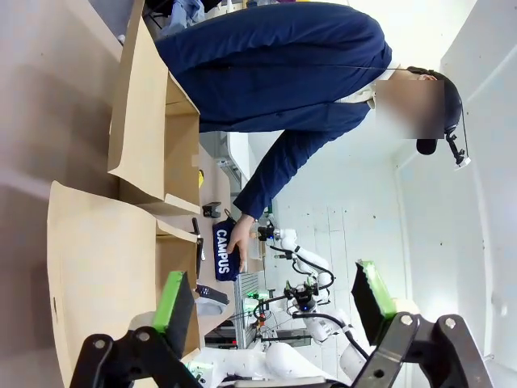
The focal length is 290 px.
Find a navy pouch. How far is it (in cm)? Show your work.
Location: (227, 263)
Endpoints: (224, 221), (228, 281)
Size in the image = √((228 − 224)² + (281 − 221)²) = 60 px
Real size ≈ 21.1 cm
Distance from the camera = focal length × real size ÷ size in the image = 290 × 21.1 ÷ 60 = 102.0 cm
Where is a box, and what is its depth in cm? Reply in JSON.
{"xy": [111, 255], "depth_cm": 30.0}
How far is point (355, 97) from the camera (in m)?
0.785
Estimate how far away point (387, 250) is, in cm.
383.0
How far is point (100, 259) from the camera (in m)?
0.282
